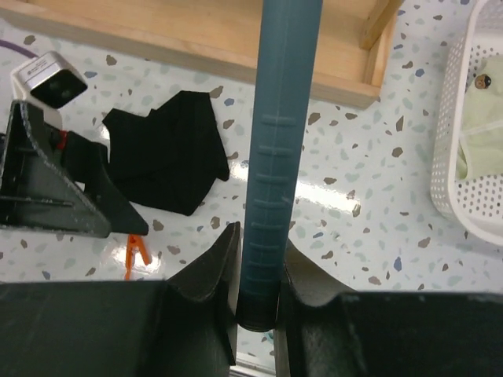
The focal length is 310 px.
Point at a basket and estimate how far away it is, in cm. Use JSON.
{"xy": [472, 203], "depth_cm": 47.4}
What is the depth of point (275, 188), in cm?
7.8
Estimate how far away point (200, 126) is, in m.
0.46
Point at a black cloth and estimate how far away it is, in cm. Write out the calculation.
Location: (168, 157)
Edge pixels: (153, 109), (180, 213)
Size in pixels = √((180 - 153)² + (213 - 109)²) = 107 px
Physical size ≈ 16.4 cm
Depth = focal length × physical size / size in pixels = 310 × 16.4 / 107 = 47.5 cm
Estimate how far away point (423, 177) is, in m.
0.48
